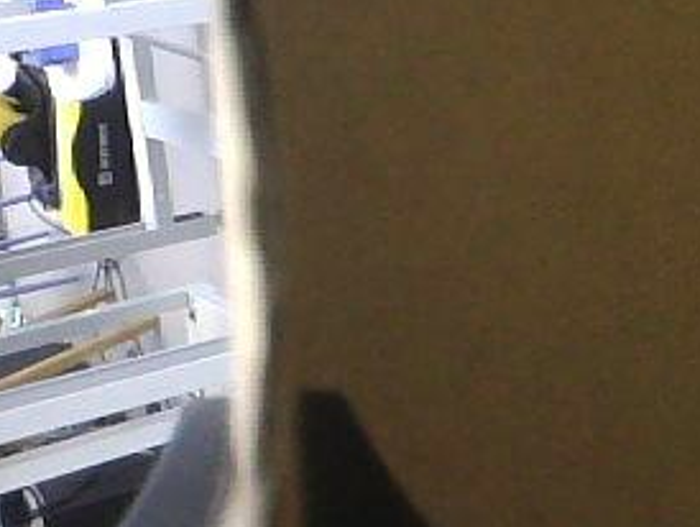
distance from camera to the spot at pixel (6, 108) - 3.09 m
camera-to-spot at pixel (21, 24) distance - 1.63 m
the spot at pixel (185, 303) z-depth - 2.84 m
depth of the spot at pixel (131, 369) - 1.88 m
the spot at pixel (118, 262) vs the spot at pixel (1, 479) depth delta - 1.33 m
the spot at pixel (131, 369) distance from the spot at pixel (44, 172) - 1.40 m
the spot at pixel (44, 172) z-depth - 3.15 m
